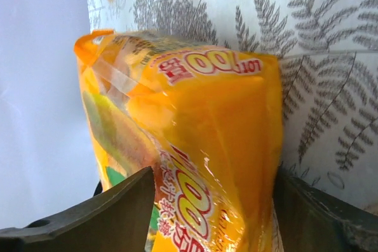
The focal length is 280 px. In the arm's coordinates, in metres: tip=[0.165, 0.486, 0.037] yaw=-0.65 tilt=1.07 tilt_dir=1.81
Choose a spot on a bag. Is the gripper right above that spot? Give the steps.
Bag: at (210, 175)
Going straight down, the gripper lands at: (213, 173)
Offset right in the picture ≈ 0.028 m
Offset up in the picture ≈ 0.015 m
Picture right, in the arm's axes = (cos(yaw), sin(yaw)) = (cos(-0.65), sin(-0.65)) = (0.796, -0.605)
Picture up, in the arm's axes = (-sin(yaw), cos(yaw)) = (0.605, 0.796)
Move = offset right · picture right + offset up · picture up = 0.028 · (0.796, -0.605) + 0.015 · (0.605, 0.796) = (0.031, -0.005) m
Goal = tip + move = (0.165, 0.486) + (0.031, -0.005) = (0.196, 0.481) m
Length of the move = √(0.031² + (-0.005)²) = 0.031 m
Lined up (within 0.02 m)? 0.031 ≥ 0.02, so no
